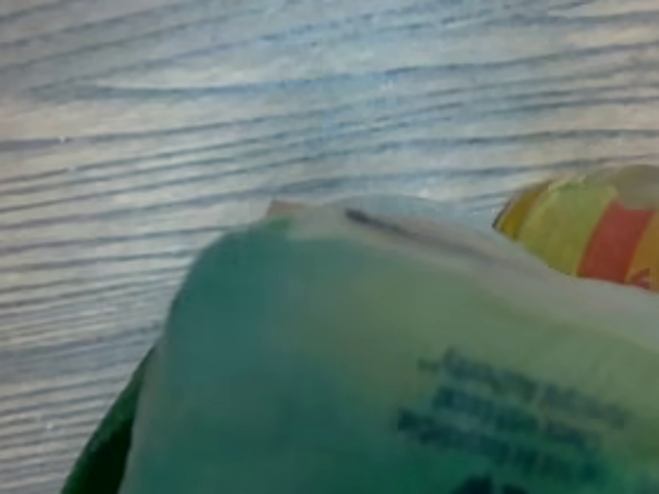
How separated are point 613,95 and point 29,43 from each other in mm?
175

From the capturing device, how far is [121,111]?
0.234m

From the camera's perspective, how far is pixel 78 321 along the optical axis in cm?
23.7

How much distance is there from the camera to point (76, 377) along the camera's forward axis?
0.237 metres

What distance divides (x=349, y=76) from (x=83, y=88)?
77mm

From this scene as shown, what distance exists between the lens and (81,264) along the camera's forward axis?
0.773 ft

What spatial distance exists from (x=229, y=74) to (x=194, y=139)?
2.2 cm

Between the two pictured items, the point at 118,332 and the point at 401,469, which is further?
the point at 118,332

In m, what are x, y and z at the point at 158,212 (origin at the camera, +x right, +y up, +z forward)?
(-0.050, 0.010, 0.236)

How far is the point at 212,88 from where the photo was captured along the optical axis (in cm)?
23.4

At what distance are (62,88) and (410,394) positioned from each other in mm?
203

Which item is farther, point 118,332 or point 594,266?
point 118,332

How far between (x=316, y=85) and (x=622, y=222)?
0.114 metres

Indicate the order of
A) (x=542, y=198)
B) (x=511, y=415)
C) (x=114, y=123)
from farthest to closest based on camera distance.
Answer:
(x=114, y=123), (x=542, y=198), (x=511, y=415)

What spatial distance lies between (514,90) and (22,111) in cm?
14.5

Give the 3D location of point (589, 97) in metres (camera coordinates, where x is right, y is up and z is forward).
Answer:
(0.082, 0.047, 0.238)

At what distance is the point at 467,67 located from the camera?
236mm

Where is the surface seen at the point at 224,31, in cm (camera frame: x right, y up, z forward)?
(-3.0, 6.2, 23.4)

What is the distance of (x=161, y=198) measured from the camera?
0.773 feet

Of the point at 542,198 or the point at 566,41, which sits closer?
the point at 542,198

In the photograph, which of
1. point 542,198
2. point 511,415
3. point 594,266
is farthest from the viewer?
point 542,198

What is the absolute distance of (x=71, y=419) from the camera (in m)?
0.238

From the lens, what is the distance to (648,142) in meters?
0.239
